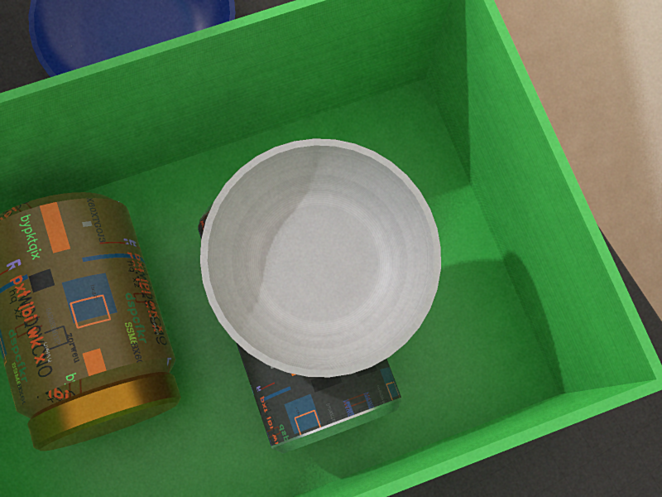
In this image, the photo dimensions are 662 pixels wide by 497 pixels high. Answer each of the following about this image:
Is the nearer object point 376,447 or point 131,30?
point 376,447

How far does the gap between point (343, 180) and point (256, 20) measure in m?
0.08

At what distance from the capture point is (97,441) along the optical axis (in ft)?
1.28

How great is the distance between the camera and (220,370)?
0.40 metres

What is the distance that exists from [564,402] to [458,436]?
59mm

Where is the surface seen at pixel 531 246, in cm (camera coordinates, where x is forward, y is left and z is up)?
(36.8, -9.7, 0.1)

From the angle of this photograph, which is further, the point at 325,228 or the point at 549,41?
the point at 549,41

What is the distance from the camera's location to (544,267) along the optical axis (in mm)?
362

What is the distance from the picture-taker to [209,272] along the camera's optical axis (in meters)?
0.32

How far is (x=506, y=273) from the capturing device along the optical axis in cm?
41.7

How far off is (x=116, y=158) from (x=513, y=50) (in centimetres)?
20.7

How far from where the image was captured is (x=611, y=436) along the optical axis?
40.1 cm

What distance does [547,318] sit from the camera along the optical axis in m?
0.38

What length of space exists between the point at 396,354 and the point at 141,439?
139mm

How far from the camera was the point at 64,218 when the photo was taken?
34.5cm

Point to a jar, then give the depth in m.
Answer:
(80, 320), 0.332 m

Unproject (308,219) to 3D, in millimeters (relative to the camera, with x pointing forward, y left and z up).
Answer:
(346, 10, 13)

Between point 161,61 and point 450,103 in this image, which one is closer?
point 161,61
